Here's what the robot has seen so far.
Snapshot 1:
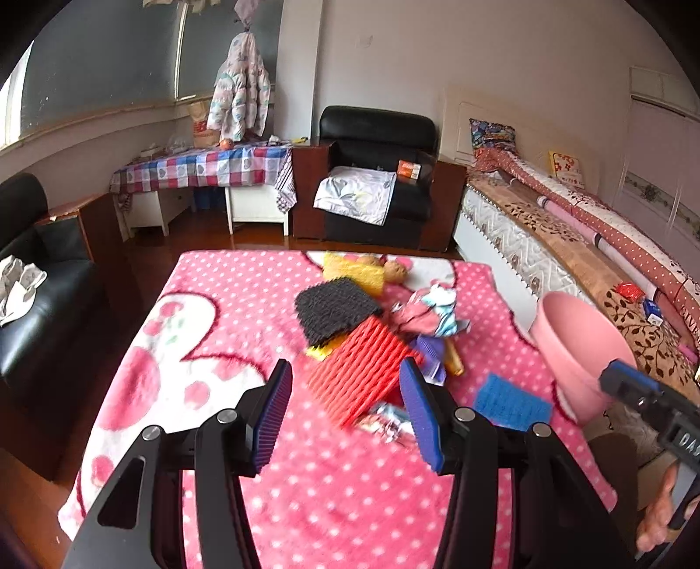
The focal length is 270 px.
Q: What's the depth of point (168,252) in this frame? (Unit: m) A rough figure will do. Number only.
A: 1.33
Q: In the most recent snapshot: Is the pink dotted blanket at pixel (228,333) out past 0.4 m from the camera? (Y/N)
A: N.
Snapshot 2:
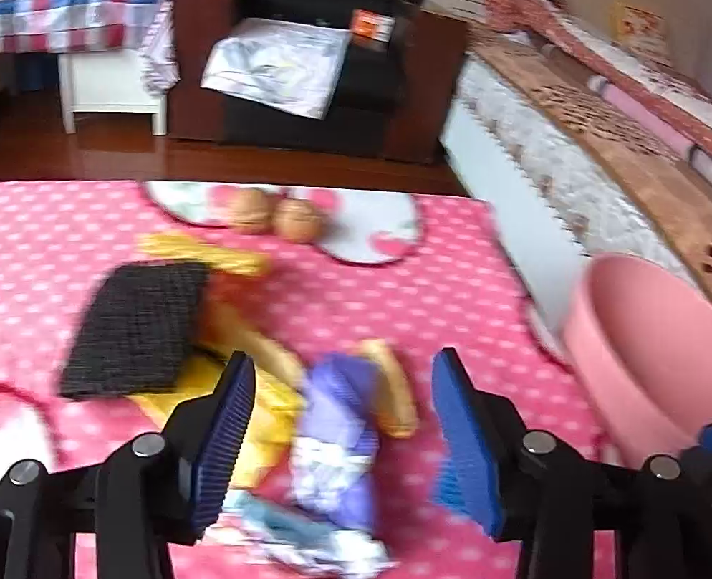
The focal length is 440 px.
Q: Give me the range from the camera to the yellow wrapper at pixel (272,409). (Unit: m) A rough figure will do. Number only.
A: 0.21
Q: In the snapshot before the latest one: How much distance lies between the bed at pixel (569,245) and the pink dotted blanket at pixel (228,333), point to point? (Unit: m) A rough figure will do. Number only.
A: 0.92
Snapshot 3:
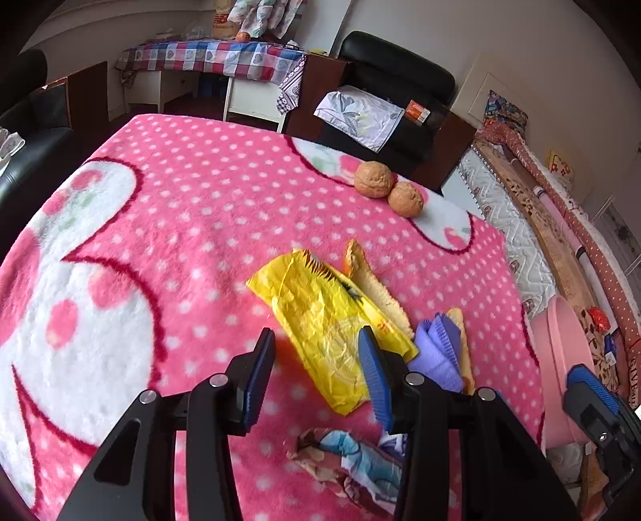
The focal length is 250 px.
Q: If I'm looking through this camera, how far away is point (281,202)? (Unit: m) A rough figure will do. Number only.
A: 0.19
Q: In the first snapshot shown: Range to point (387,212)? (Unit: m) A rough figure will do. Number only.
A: 1.30
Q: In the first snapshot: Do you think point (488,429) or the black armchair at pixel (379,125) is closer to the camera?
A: point (488,429)
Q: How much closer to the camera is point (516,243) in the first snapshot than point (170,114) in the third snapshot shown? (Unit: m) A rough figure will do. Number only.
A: 0.29
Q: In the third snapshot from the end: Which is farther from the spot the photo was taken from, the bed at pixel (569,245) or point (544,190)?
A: point (544,190)
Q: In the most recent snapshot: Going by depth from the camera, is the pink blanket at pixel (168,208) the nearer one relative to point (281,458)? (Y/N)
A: N.
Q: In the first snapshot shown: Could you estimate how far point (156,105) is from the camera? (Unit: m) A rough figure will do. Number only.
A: 1.26
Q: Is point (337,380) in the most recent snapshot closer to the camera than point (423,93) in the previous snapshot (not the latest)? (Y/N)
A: Y.
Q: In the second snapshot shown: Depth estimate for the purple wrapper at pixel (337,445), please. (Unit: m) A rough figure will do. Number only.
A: 0.20
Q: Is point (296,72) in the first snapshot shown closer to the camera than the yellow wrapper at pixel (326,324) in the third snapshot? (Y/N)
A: N.
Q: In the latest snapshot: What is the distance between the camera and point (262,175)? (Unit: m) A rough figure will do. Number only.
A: 0.20
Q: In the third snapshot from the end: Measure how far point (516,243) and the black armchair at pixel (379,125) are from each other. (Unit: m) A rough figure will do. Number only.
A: 1.21
